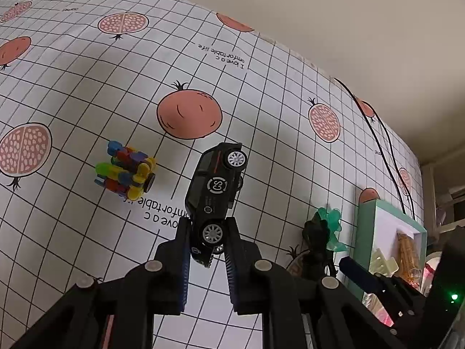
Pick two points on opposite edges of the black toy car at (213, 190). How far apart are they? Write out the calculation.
Actual size ≈ 6.4 cm
Endpoints: (194, 258), (228, 143)
Size in the image = √((228 - 194)² + (258 - 143)²) = 120 px
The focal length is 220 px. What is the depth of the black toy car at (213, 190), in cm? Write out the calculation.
Depth = focal length × actual size / size in the image = 220 × 6.4 / 120 = 11.7 cm
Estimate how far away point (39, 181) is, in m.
0.15
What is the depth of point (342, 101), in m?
0.29
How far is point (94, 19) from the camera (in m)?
0.23
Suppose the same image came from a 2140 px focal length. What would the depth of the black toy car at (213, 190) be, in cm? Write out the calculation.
Depth = focal length × actual size / size in the image = 2140 × 6.4 / 120 = 114.1 cm
